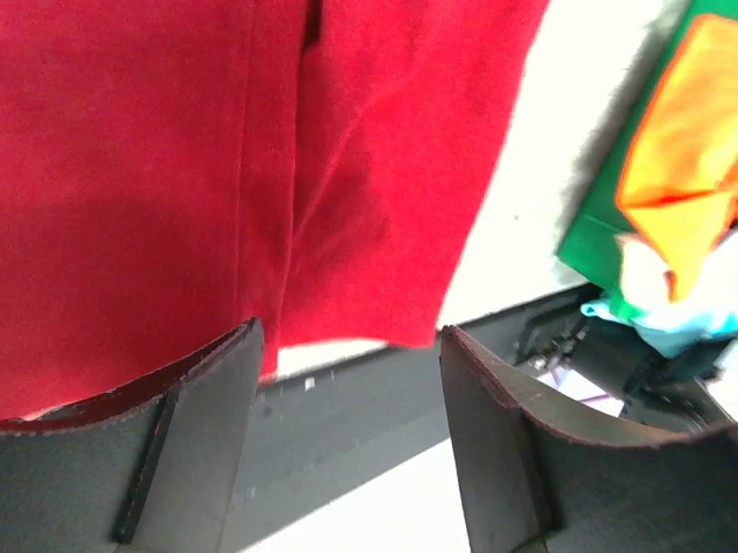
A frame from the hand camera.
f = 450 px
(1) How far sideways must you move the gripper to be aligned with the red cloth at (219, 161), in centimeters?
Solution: 3.7 centimeters to the left.
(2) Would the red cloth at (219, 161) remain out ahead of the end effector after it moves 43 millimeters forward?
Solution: No.
